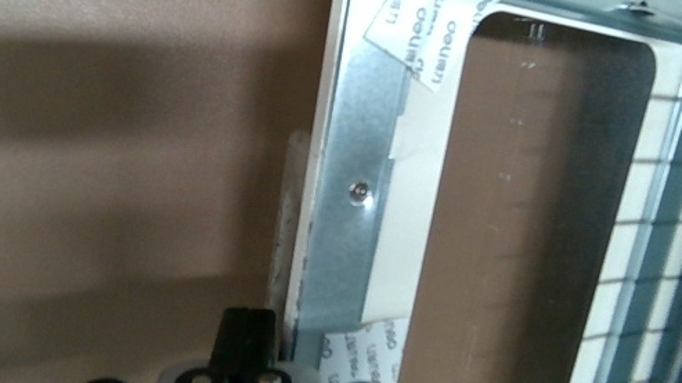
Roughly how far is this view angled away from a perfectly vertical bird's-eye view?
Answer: 33°
